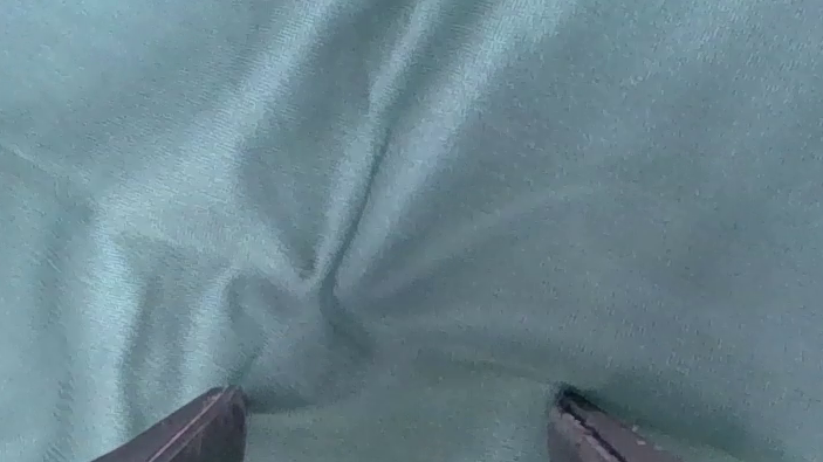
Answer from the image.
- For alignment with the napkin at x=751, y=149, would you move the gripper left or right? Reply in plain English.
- To reach the napkin at x=751, y=149, the hand has to go right.
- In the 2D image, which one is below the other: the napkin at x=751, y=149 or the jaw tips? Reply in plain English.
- In the 2D image, the jaw tips are below the napkin at x=751, y=149.
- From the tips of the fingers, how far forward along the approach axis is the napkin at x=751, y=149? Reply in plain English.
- For the fingertips to be even with the napkin at x=751, y=149, the arm must advance 2.9 cm.
